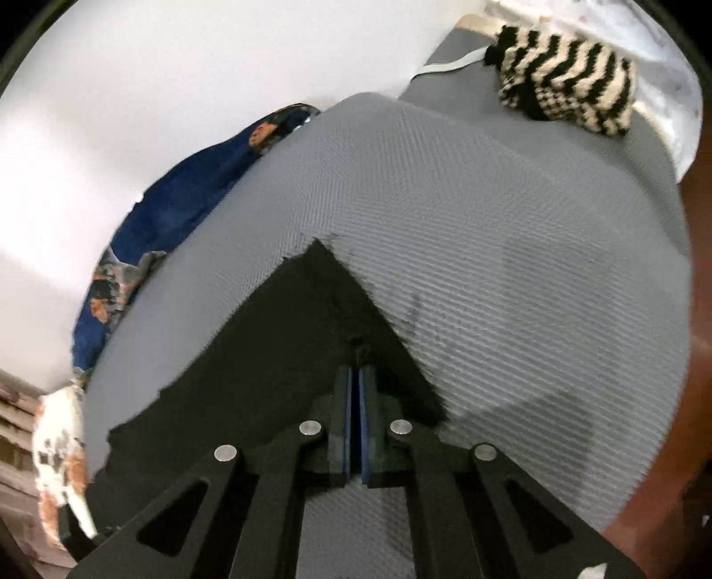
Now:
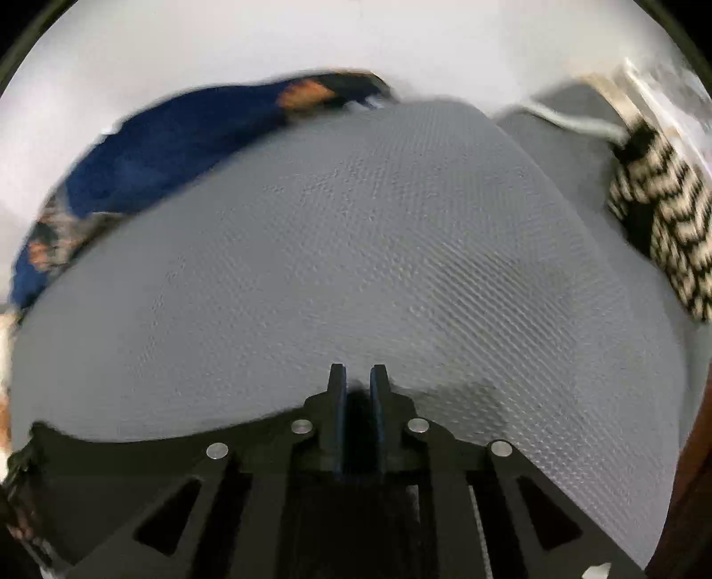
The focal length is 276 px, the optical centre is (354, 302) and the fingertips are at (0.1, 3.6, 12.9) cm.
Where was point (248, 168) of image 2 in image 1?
[244, 188]
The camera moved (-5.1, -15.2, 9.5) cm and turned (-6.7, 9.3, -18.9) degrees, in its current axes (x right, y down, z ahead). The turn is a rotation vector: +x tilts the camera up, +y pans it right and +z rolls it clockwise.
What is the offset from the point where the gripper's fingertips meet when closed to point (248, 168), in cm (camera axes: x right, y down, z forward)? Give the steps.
In image 1: (244, 188)
Lens distortion: too large to triangulate
Depth: about 25.5 cm
Right of the camera: about -11.5 cm
Down from the camera: about -14.5 cm
From the fingertips = (right, down, depth) - fingertips = (-11.5, -14.5, 25.5) - (0.1, 3.6, 12.9) = (-11.6, -18.1, 12.6) cm
Is that point where the fingertips would close? no
